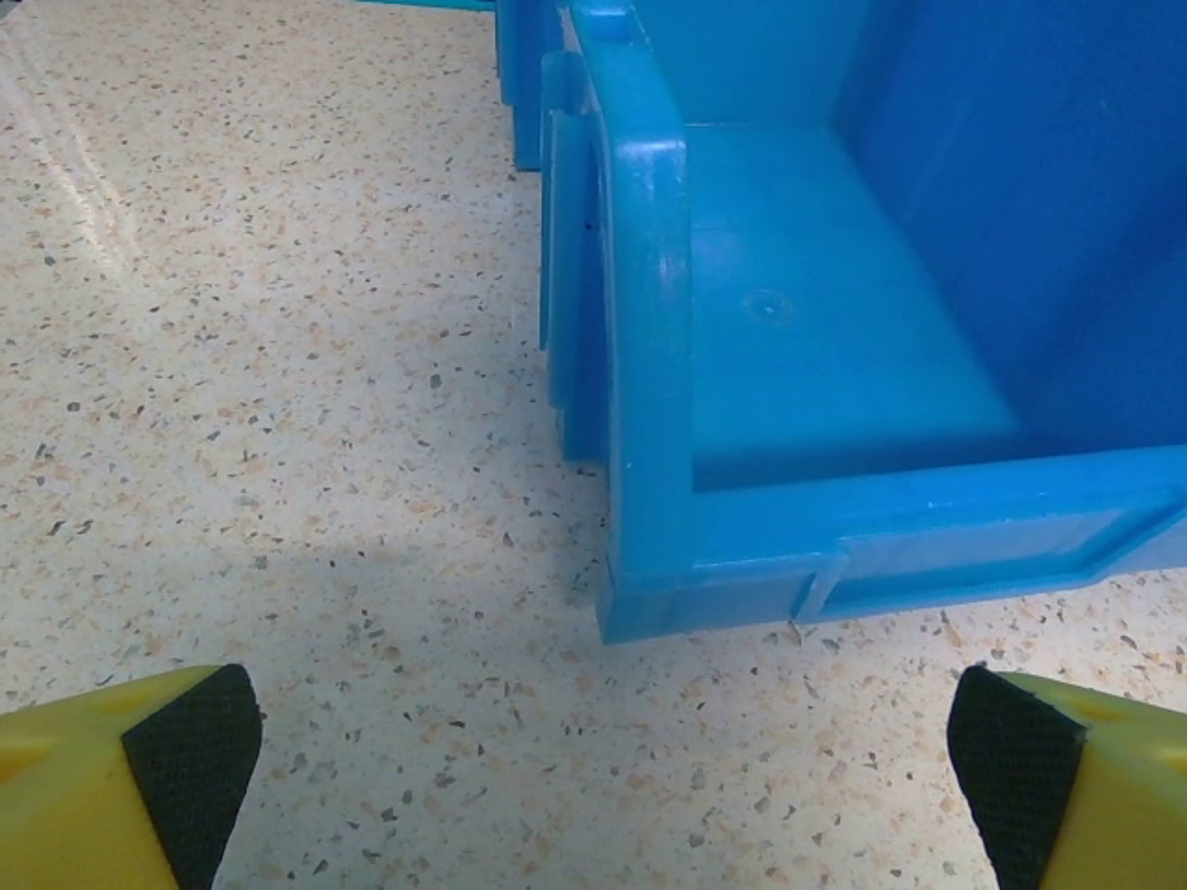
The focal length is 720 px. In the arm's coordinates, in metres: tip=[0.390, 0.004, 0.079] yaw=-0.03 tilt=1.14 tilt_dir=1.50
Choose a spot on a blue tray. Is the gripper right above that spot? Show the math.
Blue tray: at (863, 288)
Going straight down, the gripper lands at: (572, 818)
Gap right in the picture ≈ 0.094 m
Gap up in the picture ≈ 0.165 m
Picture right, in the arm's axes = (cos(yaw), sin(yaw)) = (cos(-0.03), sin(-0.03)) = (1.000, -0.030)
Picture up, in the arm's axes = (-sin(yaw), cos(yaw)) = (0.030, 1.000)
Move = gap right × picture right + gap up × picture up = 0.094 × (1.000, -0.030) + 0.165 × (0.030, 1.000) = (0.099, 0.162) m
Goal = tip + move = (0.390, 0.004) + (0.099, 0.162) = (0.489, 0.166) m
Distance to move = √(0.099² + 0.162²) = 0.190 m
Lined up (within 0.02 m)? 0.190 ≥ 0.02, so no
